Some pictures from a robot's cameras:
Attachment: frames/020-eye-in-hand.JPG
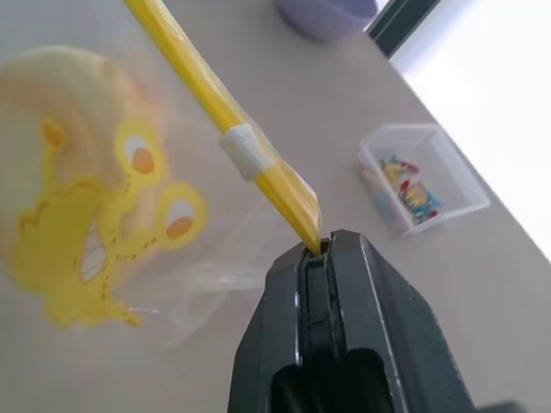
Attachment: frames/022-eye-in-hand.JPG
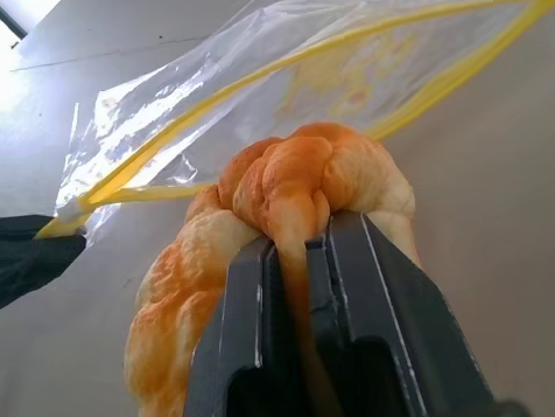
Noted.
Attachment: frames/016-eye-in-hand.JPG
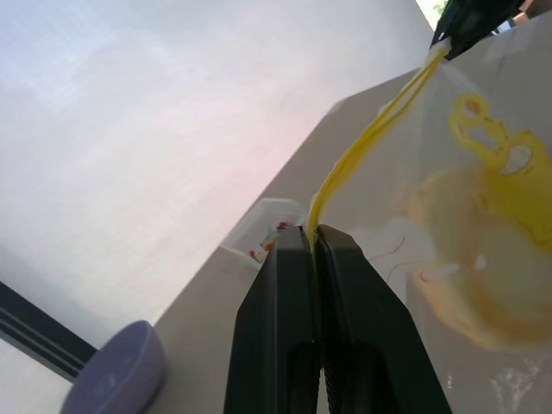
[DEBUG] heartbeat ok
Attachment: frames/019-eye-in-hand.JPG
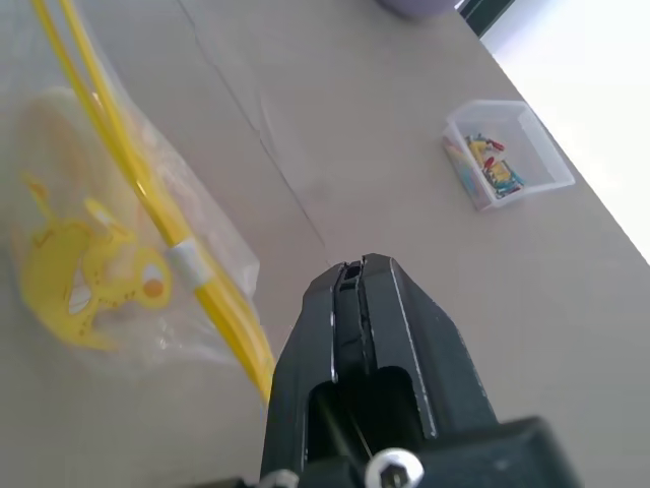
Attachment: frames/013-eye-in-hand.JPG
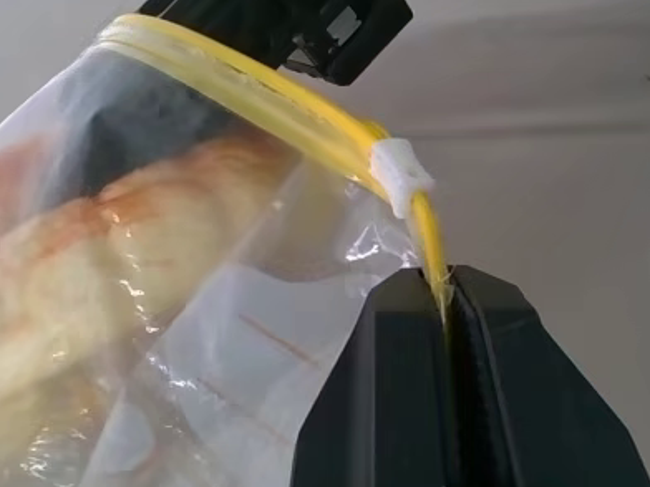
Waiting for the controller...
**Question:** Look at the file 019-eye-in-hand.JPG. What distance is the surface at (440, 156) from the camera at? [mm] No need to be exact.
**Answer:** 419 millimetres

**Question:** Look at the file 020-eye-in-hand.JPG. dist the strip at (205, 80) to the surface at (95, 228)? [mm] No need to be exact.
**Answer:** 88 millimetres

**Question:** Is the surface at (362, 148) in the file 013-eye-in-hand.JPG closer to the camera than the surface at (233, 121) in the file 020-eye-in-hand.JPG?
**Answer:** no

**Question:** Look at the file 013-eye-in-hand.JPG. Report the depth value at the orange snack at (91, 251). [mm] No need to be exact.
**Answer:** 135 millimetres

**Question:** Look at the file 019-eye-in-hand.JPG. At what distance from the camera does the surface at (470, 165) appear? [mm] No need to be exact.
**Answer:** 402 millimetres

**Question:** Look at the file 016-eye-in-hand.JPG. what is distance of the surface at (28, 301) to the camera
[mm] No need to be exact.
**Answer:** 668 millimetres

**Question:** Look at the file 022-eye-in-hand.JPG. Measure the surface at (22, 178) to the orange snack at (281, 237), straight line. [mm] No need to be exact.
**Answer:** 339 millimetres

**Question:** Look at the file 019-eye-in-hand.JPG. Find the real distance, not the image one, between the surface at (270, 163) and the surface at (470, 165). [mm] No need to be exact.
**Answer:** 216 millimetres

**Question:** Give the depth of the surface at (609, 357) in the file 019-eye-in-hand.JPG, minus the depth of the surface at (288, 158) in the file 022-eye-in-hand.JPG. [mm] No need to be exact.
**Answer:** 316 millimetres

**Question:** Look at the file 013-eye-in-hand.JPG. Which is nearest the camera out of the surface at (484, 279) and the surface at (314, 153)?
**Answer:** the surface at (484, 279)

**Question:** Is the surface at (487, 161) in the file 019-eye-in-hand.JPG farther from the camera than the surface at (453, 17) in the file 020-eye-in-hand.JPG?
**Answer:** no

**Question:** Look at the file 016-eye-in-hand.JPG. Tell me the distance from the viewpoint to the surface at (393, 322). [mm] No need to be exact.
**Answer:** 62 millimetres

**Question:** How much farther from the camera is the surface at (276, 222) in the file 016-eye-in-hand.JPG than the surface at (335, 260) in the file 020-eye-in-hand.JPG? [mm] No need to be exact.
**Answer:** 450 millimetres

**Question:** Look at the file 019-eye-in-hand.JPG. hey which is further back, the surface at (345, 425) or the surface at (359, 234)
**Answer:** the surface at (359, 234)

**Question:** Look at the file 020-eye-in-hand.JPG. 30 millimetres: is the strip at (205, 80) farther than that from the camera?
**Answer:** yes

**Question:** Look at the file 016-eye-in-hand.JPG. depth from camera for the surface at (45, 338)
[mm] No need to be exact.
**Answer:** 670 millimetres

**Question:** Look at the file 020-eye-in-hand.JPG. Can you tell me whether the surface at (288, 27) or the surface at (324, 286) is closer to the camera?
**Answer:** the surface at (324, 286)

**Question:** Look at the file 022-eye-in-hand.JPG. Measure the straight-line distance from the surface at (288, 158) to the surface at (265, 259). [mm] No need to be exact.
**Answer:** 23 millimetres

